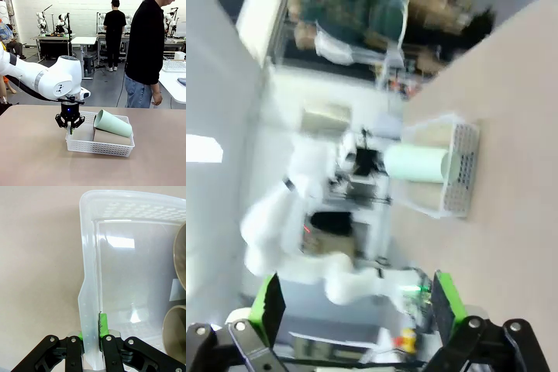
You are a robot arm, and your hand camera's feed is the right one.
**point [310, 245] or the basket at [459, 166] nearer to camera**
That's the basket at [459, 166].

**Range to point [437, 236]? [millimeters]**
I'd estimate 707 mm.

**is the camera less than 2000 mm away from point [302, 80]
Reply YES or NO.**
NO.

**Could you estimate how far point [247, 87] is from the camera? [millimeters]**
Roughly 3421 mm from the viewpoint.

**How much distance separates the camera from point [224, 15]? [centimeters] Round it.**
About 223 cm from the camera.

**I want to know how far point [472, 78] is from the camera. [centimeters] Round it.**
Maybe 61 cm.

